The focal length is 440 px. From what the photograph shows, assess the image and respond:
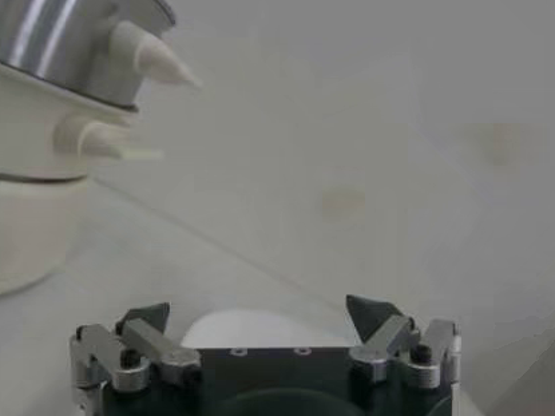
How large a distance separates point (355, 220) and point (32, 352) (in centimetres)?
49.3

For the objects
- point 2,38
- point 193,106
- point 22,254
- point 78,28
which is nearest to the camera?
point 2,38

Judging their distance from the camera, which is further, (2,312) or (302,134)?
(302,134)

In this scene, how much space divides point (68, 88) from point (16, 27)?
0.04 metres

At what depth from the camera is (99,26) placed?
233 millimetres

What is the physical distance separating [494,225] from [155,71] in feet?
1.89

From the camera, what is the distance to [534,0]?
628 millimetres

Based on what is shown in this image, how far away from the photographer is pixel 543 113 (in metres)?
0.65

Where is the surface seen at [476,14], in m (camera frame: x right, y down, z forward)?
(0.274, -0.268, 0.630)

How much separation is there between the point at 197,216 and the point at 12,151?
43.2cm

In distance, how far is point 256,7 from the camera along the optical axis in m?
0.63

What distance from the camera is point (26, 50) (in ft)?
0.67

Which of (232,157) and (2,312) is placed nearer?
(2,312)

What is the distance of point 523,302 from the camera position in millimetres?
686

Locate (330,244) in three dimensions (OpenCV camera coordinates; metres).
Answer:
(0.078, 0.054, 0.668)

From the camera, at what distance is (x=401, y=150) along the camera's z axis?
25.70 inches

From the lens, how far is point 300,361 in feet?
0.53

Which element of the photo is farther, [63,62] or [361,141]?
[361,141]

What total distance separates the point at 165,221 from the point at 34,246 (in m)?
0.35

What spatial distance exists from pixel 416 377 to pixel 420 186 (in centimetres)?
53.7

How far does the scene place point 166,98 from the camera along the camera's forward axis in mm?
639

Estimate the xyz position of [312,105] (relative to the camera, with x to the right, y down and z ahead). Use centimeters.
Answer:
(4.9, -14.9, 64.6)

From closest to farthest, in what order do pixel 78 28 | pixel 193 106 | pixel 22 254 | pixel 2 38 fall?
pixel 2 38
pixel 78 28
pixel 22 254
pixel 193 106
